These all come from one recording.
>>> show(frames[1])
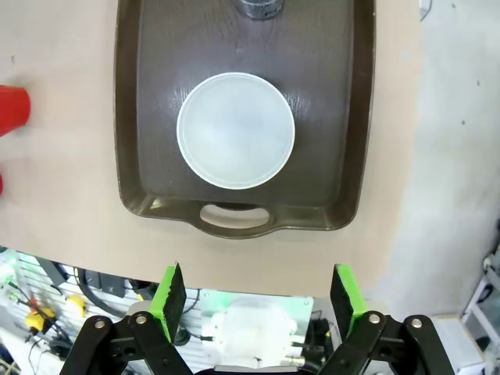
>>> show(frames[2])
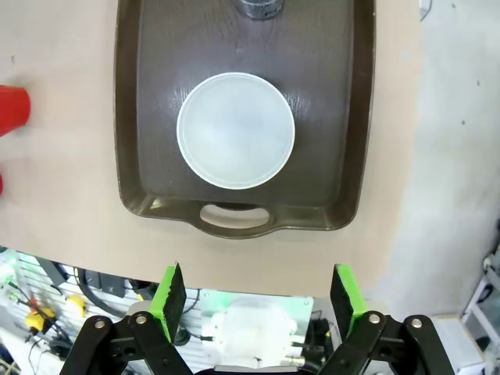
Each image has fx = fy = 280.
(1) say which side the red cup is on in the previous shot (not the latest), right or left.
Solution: left
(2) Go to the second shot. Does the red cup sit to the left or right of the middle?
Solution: left
